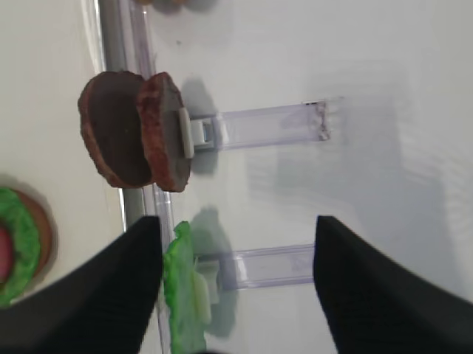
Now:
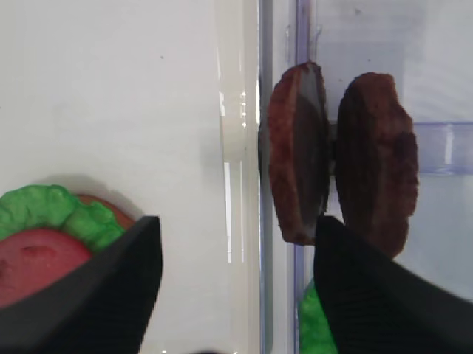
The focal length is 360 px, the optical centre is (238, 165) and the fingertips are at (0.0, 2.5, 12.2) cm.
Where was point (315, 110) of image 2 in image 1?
[130, 97]
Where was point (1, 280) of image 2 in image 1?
out of view
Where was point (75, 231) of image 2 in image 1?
out of view
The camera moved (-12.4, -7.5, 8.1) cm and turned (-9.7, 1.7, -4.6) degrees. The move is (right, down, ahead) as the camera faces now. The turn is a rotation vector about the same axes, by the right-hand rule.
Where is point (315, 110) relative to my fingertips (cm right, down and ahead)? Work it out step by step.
Same point in image 1: (130, 97)
Lens distortion: small
With the camera's turn undone = (130, 97) rotated by (9.7, -1.7, 4.6) degrees = (121, 21)
Disparity in x = 121 - 315 = -194 px
Pixels from centre = 121 - 238 = -117 px
Depth = (focal length * move right - pixels from centre * move ahead) / disparity = (360 * (-12.4) - (-117) * 8.1) / (-194) = (-4464 - (-947.7)) / (-194) = -3516.3 / (-194) = 18.1 cm
Right of the camera = (x - centre x) * depth / focal length = (315 - 238) * 18.1 / 360 = 3.9 cm
Down from the camera = (y - centre y) * depth / focal length = (110 - 165) * 18.1 / 360 = -2.8 cm
Offset = (right, down, depth) - fingertips = (3.9, -2.8, 18.1) - (0.0, 2.5, 12.2) = (3.9, -5.3, 5.9) cm
Would the fingertips close on that exact spot? no
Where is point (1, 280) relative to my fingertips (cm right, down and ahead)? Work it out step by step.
Same point in image 1: out of view, so can't triangulate
Depth by eye: about 23.2 cm
Right of the camera: about -15.1 cm
Down from the camera: about 7.4 cm
Offset = (right, down, depth) - fingertips = (-15.1, 7.4, 23.2) - (0.0, 2.5, 12.2) = (-15.1, 4.9, 11.0) cm
Would the fingertips close on that exact spot? no
